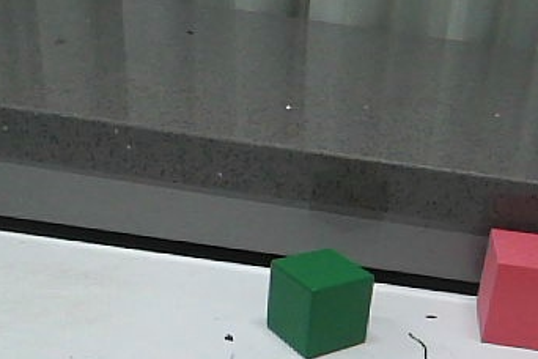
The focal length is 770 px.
If someone pokes the left side of the pink cube at pixel (x=535, y=277) from the camera's perspective, does it slide closer or farther with respect to the green cube at pixel (x=321, y=292)?
Answer: Farther.
Suppose the camera were aimed squarely at the pink cube at pixel (x=535, y=277). Which way, left or right, should it pan to center the green cube at pixel (x=321, y=292)?
Answer: Left.
